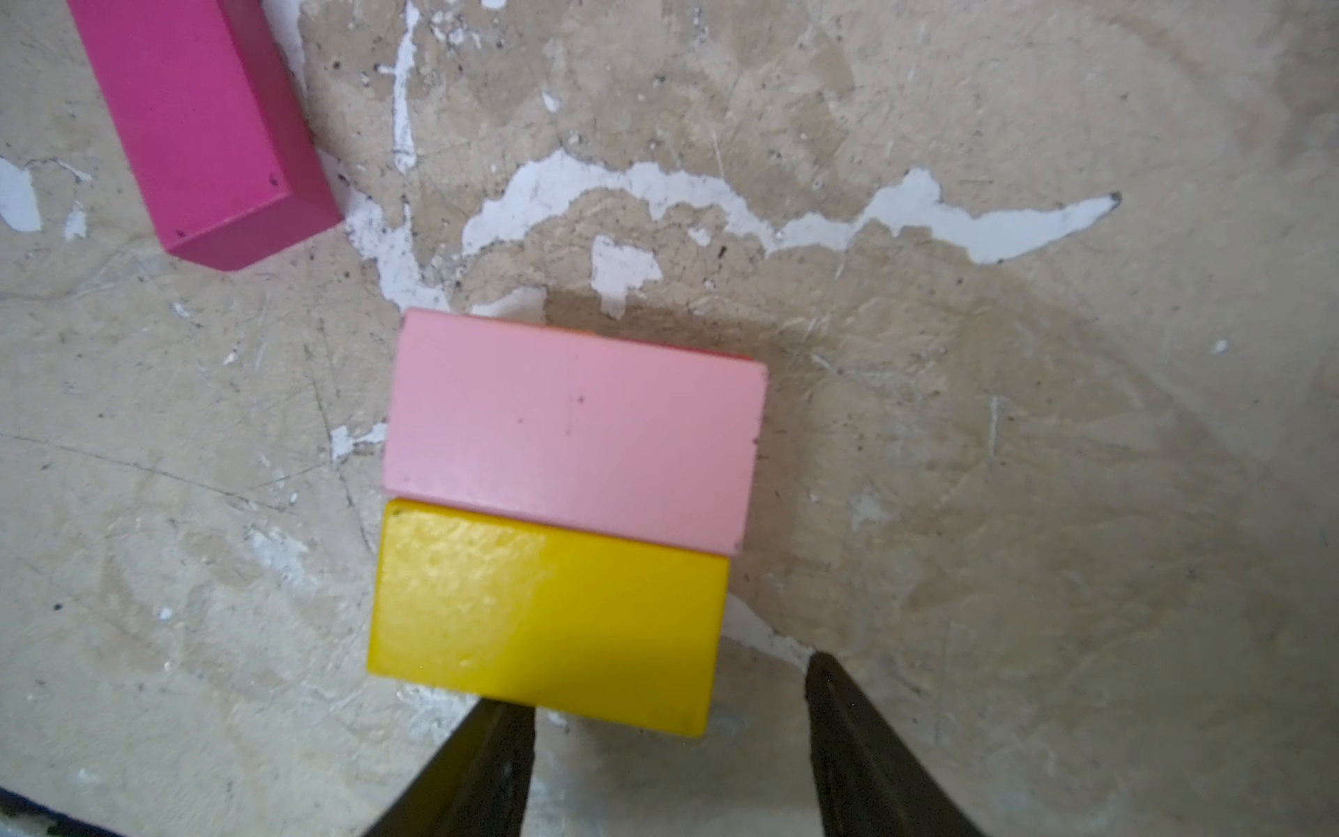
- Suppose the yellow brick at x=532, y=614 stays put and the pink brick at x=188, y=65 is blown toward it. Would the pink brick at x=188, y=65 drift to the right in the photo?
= yes
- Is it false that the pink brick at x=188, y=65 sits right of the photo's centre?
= yes
